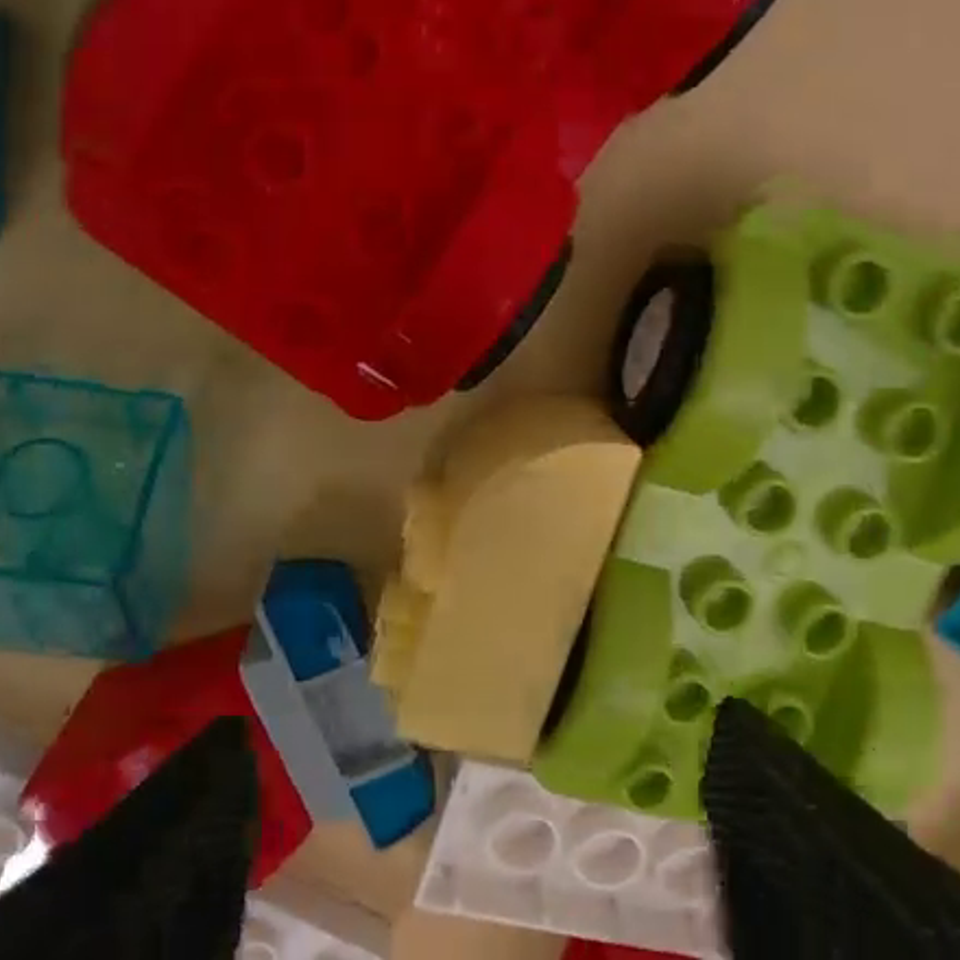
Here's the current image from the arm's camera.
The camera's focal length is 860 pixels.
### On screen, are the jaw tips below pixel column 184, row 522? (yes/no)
Yes.

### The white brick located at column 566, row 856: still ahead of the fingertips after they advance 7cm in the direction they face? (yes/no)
no

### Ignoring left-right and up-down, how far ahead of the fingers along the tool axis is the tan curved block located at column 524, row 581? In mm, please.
Approximately 24mm.

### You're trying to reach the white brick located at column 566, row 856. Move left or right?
It's right for the white brick located at column 566, row 856.

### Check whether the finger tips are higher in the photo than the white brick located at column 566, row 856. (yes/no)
Yes.

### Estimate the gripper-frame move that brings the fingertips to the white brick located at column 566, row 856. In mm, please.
It's 15mm right, 54mm down and 29mm forward in the gripper's frame.

